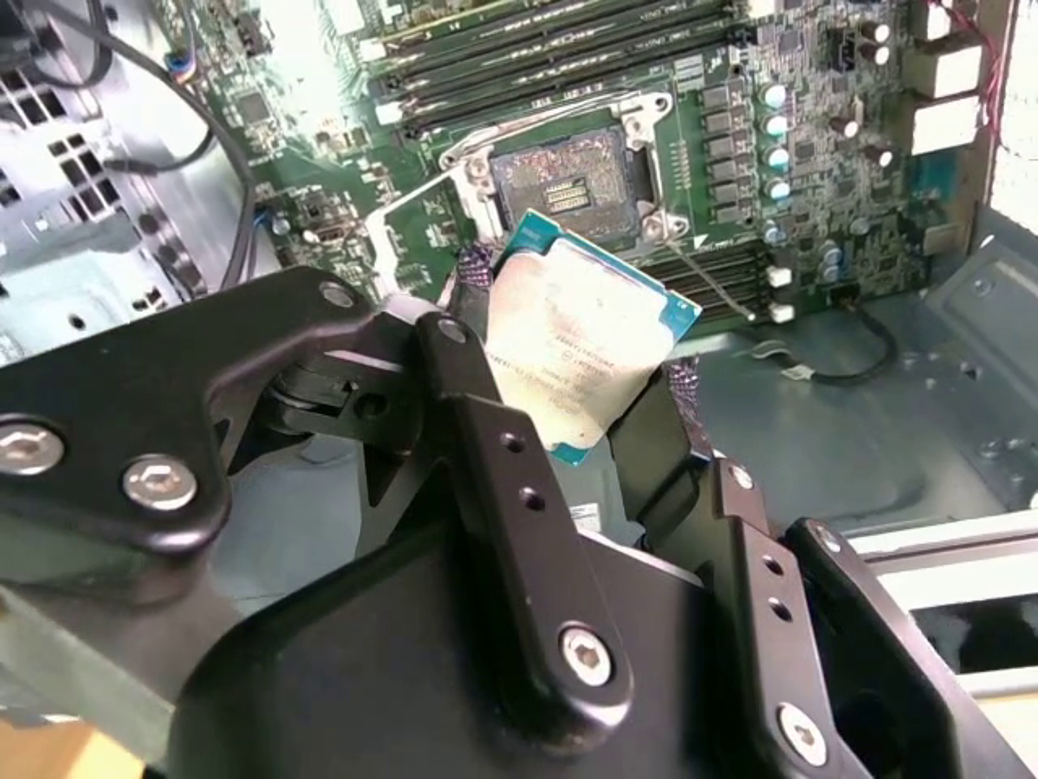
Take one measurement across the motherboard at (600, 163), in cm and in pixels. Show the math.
True span ≈ 30.5 cm
Edges: (250, 163), (954, 163)
Span in pixels = 954 − 250 = 704 px
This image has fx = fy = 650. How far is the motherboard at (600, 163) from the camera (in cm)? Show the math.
Depth = focal length × true span ÷ span in pixels = 650 × 30.5 ÷ 704 = 28.2 cm
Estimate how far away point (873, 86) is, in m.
0.26
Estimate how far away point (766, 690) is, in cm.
7.0
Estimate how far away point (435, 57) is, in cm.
25.8
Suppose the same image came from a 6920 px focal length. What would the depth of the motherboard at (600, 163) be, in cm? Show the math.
Depth = focal length × true span ÷ span in pixels = 6920 × 30.5 ÷ 704 = 299.8 cm
